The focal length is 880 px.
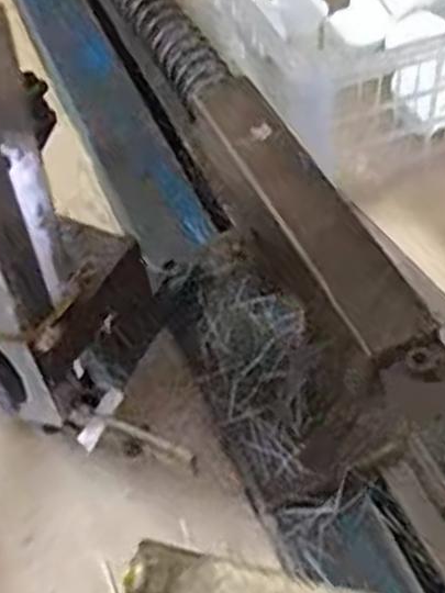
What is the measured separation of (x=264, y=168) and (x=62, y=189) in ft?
0.698

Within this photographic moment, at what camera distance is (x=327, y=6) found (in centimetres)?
65.4

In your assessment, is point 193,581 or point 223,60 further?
point 223,60

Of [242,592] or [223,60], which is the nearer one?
[242,592]

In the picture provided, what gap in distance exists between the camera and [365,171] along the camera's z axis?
55.4 cm

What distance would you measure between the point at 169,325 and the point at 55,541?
0.374ft

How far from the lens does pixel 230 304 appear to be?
446 mm

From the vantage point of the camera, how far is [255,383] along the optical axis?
16.78 inches

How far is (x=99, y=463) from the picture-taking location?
0.461 m

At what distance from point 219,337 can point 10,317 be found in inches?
5.08

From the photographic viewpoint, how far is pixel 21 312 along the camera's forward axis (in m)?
0.339

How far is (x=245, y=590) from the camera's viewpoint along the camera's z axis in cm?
24.0

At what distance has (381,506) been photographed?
1.284 feet

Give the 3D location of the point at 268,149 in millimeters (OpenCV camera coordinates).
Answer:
(19, -62, 365)

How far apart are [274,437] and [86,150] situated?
26.9 cm

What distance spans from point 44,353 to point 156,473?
0.430ft

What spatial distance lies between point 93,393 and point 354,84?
0.224 metres

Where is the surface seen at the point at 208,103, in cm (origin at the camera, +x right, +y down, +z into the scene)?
(-0.7, -8.7, 39.1)

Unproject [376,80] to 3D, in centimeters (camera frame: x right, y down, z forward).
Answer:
(8.9, -12.4, 49.2)

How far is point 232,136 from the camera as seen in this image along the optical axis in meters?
0.372
